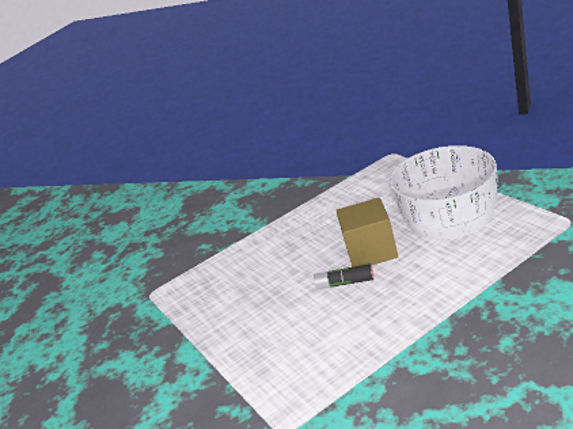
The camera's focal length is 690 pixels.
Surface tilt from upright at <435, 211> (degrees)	3
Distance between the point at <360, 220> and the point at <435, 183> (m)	0.153
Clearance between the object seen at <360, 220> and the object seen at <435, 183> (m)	0.017
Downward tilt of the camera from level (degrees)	29
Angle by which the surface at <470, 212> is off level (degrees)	83
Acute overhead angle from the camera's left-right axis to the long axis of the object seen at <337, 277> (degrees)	6
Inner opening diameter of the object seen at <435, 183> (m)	0.120
